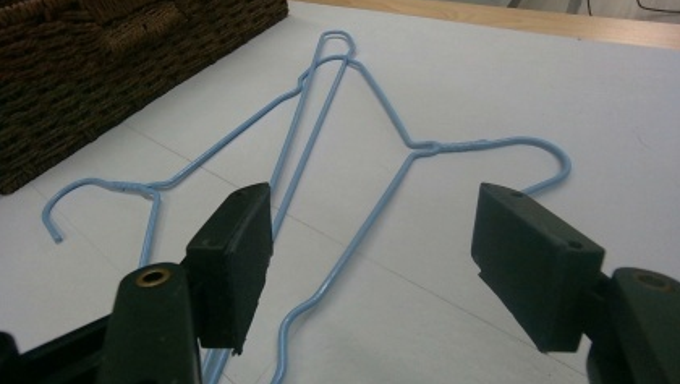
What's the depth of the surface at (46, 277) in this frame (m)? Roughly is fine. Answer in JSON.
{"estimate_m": 0.23}
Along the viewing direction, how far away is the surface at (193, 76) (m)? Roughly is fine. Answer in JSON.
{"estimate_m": 0.38}
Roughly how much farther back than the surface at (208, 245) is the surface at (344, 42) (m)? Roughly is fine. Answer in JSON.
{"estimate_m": 0.32}
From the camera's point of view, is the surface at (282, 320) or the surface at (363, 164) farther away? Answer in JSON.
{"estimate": "surface at (363, 164)"}
